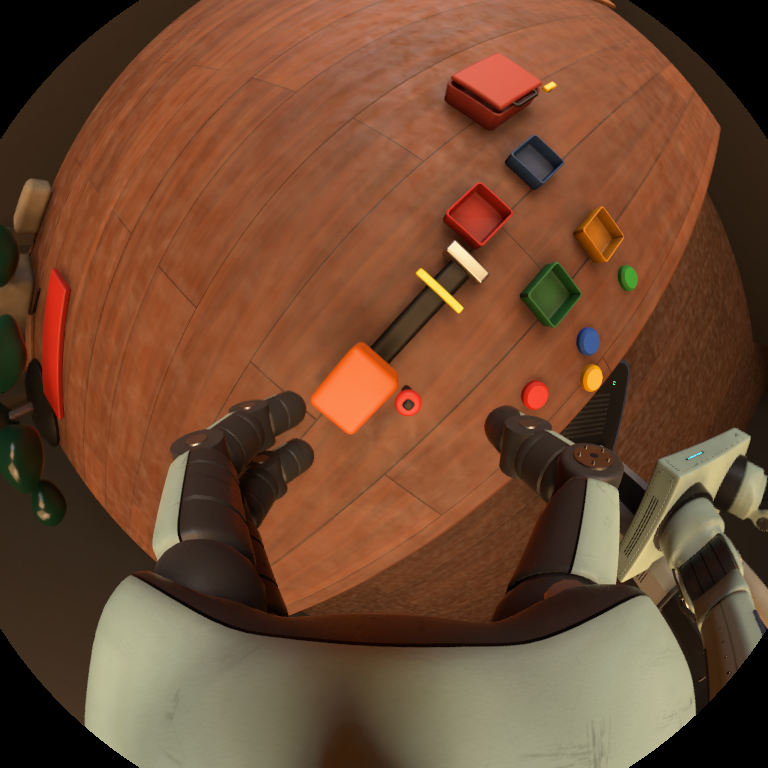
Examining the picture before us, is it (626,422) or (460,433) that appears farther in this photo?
(626,422)

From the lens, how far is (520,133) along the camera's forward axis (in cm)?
24.9

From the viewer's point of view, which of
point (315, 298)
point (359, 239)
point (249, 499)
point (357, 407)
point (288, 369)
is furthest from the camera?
point (288, 369)

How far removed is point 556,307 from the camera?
0.318 meters

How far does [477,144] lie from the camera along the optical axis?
0.264 m

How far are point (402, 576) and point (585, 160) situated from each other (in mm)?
2129

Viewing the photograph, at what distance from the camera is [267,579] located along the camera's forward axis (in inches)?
2.60

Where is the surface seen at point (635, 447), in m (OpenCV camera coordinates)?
(1.646, 0.415, 1.226)

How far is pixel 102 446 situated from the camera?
1.472 ft

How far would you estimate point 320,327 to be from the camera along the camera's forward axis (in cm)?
34.7

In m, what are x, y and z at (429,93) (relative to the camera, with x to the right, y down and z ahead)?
(0.068, -0.434, 0.239)

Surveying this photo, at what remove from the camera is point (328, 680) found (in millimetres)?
15

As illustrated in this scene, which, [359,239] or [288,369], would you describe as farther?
[288,369]

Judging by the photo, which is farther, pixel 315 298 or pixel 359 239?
pixel 315 298

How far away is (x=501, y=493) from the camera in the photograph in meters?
1.327

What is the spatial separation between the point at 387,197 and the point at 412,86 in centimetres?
22.2

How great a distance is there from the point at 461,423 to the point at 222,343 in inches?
14.54

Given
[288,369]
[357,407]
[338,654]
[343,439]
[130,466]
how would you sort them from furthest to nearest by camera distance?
[130,466], [343,439], [288,369], [357,407], [338,654]

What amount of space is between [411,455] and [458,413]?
0.092 m

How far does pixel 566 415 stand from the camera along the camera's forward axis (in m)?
0.362

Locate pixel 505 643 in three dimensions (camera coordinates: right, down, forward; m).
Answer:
(0.015, 0.033, 0.021)

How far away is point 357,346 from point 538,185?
1.071 feet

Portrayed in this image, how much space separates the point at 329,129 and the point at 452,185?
19.8cm
